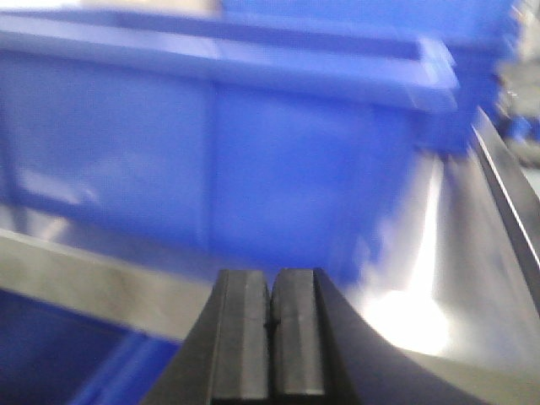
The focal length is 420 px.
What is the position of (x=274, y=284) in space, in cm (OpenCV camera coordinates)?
(0.2, 2.5, 10.8)

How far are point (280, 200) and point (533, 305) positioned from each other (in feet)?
0.710

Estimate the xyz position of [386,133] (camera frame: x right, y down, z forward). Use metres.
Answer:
(0.071, -0.033, 0.252)

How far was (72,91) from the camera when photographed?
0.311 meters

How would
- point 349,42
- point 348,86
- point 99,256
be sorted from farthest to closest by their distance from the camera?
point 349,42 → point 99,256 → point 348,86

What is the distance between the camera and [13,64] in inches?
12.52

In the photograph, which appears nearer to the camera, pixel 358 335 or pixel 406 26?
pixel 358 335

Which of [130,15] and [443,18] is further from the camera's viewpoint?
[443,18]

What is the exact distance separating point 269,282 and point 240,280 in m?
0.175

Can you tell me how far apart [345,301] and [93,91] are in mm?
270

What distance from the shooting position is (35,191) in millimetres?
364

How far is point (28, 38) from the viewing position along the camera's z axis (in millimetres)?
292

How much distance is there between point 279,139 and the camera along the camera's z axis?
0.903ft

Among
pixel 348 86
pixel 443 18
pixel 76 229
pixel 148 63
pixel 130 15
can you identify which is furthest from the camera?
pixel 443 18

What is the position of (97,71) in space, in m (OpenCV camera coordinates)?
(-0.120, -0.083, 0.296)

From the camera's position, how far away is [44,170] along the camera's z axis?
352 mm

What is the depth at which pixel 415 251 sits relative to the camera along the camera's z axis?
38.9 centimetres

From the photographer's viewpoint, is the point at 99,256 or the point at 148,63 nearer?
the point at 148,63

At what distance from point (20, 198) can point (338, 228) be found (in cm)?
28.1

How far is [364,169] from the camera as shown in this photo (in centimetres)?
26.4

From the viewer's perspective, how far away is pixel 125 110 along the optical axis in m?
0.303

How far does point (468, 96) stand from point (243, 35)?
329 mm
